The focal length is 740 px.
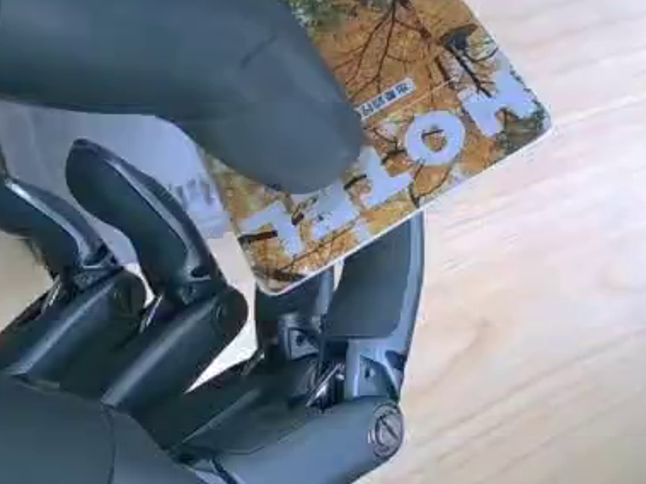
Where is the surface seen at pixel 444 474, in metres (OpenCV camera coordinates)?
(0.050, 0.096, 0.299)

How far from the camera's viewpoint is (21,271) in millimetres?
223

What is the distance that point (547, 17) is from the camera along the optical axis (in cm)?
32.2

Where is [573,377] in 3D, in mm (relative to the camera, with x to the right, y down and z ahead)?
(116, 63, 334)

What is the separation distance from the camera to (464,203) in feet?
0.99

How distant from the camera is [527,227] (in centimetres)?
31.9

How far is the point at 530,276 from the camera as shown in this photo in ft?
1.05

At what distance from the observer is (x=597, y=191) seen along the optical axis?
0.34 m

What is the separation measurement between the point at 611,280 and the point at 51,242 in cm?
27.2

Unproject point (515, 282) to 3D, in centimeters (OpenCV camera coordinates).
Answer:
(8.3, 1.8, 31.6)

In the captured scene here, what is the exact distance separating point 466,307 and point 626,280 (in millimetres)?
100

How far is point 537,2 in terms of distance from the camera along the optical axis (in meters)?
0.32

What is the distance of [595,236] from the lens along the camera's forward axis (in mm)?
340

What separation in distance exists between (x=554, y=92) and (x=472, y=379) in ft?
0.43

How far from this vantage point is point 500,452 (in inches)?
12.33
